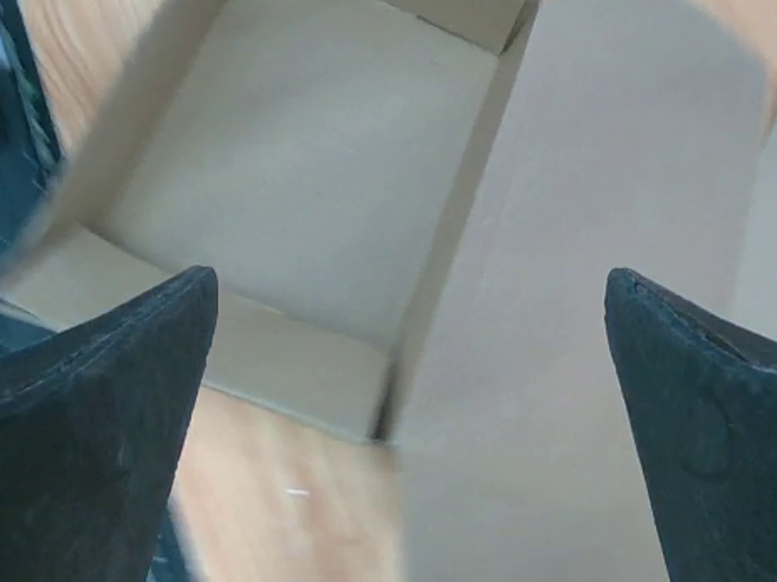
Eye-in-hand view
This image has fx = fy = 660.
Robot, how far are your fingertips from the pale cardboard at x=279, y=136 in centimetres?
26 cm.

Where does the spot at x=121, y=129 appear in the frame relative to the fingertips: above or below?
Above.

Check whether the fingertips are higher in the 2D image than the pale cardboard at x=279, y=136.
No.

